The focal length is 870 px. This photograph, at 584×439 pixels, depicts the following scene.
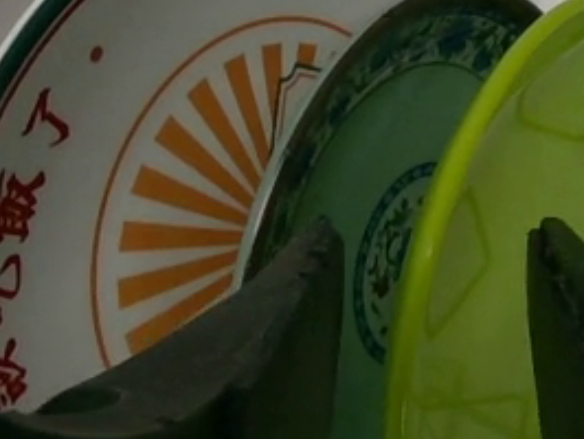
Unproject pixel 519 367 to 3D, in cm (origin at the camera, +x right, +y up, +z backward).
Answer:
(4.8, -3.1, -18.3)

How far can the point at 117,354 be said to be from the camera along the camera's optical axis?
0.19 meters

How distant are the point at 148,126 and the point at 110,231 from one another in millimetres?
23

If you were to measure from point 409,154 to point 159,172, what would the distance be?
58 mm

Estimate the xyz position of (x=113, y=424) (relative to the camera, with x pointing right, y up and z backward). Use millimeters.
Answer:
(-13, -15, -70)

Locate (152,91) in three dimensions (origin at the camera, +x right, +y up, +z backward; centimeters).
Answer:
(-2.9, 2.7, -18.5)

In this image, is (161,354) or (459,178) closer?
(161,354)

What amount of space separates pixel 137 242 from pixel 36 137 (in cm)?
3.5

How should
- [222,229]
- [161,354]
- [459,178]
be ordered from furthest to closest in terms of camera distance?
[222,229] > [459,178] > [161,354]

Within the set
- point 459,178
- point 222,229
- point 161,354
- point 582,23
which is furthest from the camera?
point 222,229

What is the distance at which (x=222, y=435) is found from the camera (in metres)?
0.07

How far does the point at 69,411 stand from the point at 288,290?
0.125 feet

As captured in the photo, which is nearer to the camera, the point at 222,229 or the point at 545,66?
the point at 545,66

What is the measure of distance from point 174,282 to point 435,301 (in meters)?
0.07

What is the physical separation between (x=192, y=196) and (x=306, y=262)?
8.1 cm

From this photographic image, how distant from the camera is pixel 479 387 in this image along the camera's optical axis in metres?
0.17

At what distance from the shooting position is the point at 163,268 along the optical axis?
0.645 feet

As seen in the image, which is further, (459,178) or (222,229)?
(222,229)

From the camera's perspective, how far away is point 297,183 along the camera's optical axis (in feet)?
0.57

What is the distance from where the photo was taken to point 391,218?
0.21 meters

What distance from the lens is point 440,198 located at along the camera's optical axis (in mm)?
147

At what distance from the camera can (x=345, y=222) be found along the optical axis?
0.640 ft

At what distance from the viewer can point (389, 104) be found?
19.7 centimetres
